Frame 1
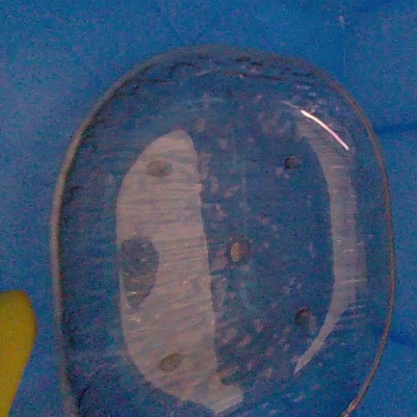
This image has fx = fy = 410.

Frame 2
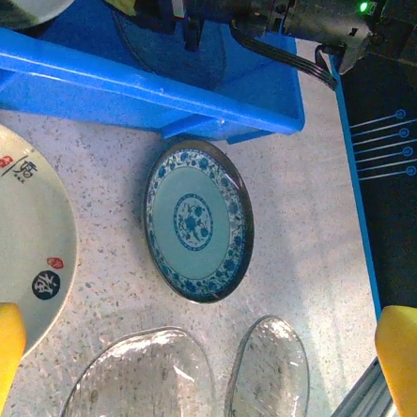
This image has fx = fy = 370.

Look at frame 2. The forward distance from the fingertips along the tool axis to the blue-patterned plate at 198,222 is 232 mm.
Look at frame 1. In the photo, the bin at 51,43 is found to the left of the gripper.
